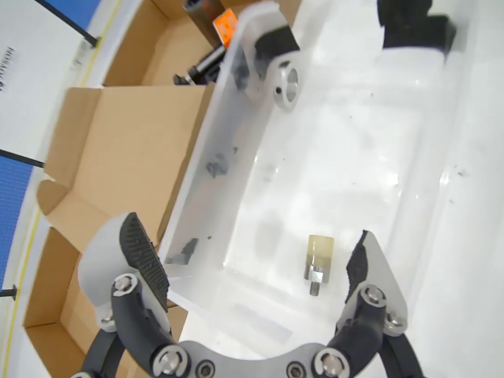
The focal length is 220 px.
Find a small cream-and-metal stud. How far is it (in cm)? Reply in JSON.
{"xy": [318, 262], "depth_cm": 21.3}
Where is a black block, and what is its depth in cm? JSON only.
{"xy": [411, 22], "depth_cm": 16.1}
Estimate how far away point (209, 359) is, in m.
0.06
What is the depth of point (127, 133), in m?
0.33
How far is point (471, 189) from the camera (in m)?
0.18
